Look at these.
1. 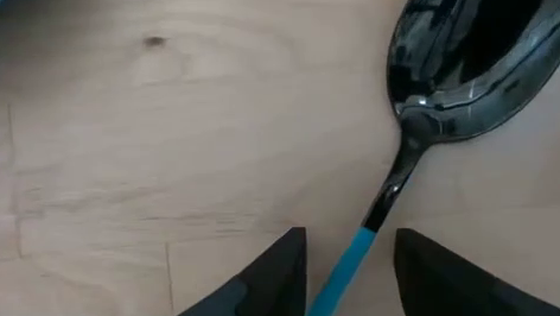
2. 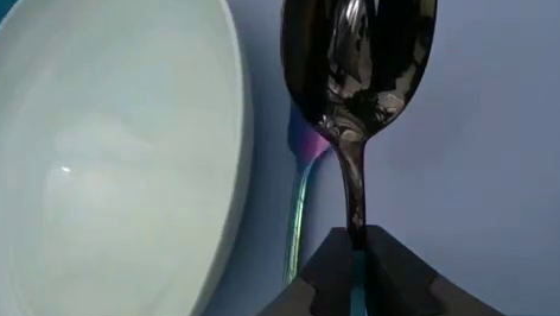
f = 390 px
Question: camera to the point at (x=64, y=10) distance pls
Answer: 258mm, roughly.

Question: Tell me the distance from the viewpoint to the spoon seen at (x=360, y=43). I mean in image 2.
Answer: It's about 98mm away.

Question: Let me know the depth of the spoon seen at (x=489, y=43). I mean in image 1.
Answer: 97mm, roughly.

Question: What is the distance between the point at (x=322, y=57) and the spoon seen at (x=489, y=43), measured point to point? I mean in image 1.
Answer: Around 45mm, point to point.

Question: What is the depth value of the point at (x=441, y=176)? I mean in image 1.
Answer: 103mm or so.

